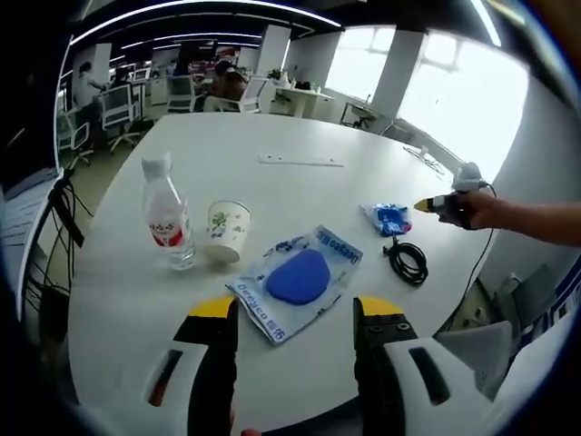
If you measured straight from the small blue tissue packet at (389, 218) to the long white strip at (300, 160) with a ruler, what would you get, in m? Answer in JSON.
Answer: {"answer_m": 0.322}
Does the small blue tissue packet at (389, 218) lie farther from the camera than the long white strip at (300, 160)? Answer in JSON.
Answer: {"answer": false}
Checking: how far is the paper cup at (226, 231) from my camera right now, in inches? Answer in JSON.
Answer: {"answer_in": 9.8}
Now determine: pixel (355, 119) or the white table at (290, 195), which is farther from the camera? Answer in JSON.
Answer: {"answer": "pixel (355, 119)"}
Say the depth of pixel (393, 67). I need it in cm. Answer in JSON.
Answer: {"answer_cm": 211.4}
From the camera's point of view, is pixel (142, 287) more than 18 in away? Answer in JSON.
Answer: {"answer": false}
